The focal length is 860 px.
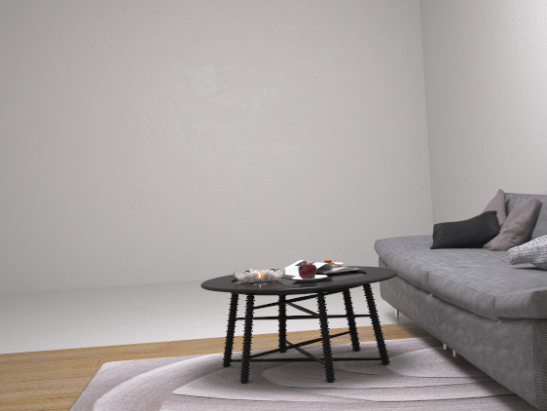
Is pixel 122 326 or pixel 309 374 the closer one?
pixel 309 374

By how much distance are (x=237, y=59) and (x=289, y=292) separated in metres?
5.40

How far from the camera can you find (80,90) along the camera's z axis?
8820 mm

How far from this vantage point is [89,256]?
29.0 feet

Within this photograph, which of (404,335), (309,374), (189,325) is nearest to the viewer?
(309,374)

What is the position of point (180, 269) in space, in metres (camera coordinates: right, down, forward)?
(-0.95, 0.65, 8.90)

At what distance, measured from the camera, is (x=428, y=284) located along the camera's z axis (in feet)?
13.6

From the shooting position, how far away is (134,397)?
3759mm

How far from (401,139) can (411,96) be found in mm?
464

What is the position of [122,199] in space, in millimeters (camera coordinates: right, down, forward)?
(-1535, -66, 8860)

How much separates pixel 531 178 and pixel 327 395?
3.02 meters

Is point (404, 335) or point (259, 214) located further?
point (259, 214)

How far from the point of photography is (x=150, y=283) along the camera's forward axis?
8847mm

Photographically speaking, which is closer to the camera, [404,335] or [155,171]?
[404,335]

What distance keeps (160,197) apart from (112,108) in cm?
102

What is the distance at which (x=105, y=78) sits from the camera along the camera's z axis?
8.83m

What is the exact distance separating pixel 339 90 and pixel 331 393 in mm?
5745

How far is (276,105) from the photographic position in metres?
8.92

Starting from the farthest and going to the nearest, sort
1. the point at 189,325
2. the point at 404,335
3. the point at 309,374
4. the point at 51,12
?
1. the point at 51,12
2. the point at 189,325
3. the point at 404,335
4. the point at 309,374

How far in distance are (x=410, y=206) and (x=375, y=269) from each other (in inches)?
190

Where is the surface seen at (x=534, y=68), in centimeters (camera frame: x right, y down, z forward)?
(177, -92, 573)

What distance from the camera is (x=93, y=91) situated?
8.83 metres

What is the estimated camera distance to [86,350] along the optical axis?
201 inches
